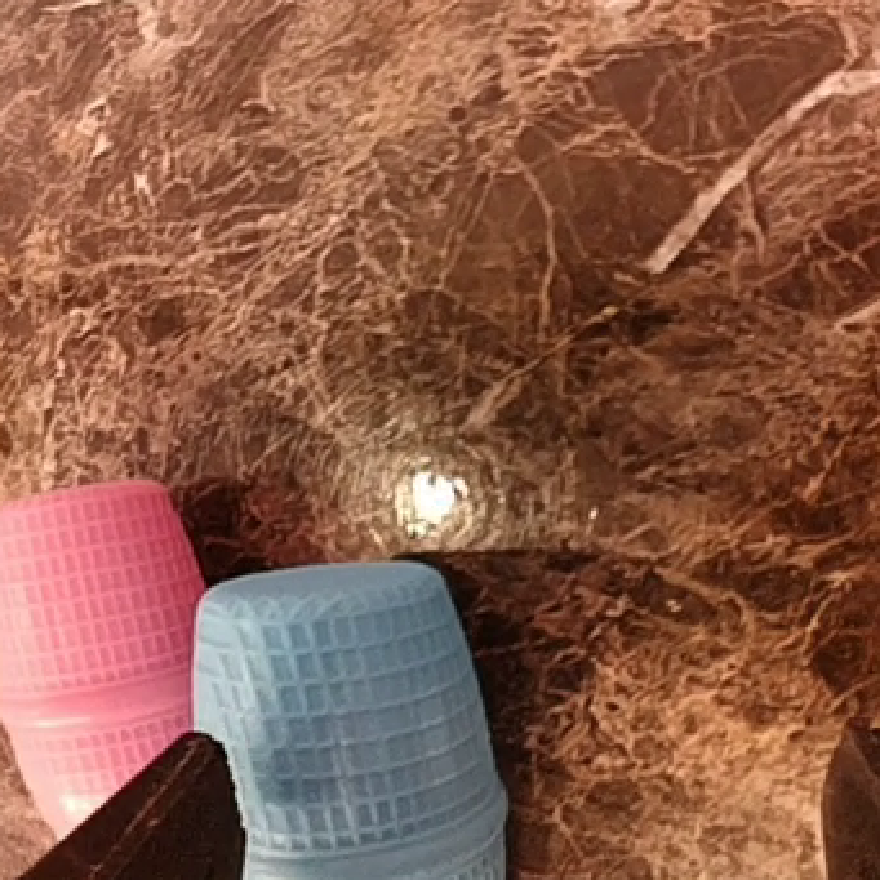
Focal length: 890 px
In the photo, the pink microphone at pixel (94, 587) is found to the left of the gripper.
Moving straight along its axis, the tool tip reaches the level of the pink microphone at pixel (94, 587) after 3.6 centimeters.
